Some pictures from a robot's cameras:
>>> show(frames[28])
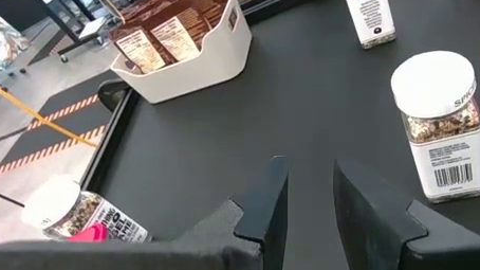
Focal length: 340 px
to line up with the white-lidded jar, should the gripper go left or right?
left
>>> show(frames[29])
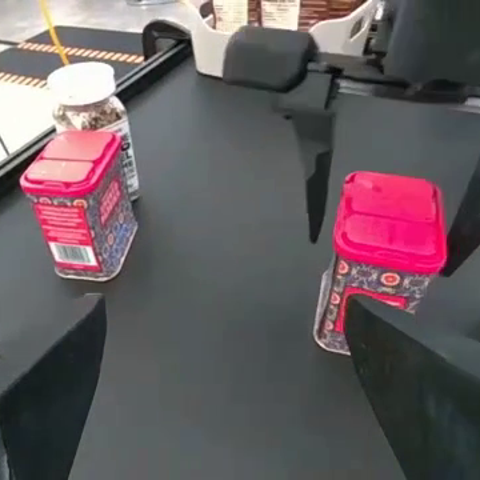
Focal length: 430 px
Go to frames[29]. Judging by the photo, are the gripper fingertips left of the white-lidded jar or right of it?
right
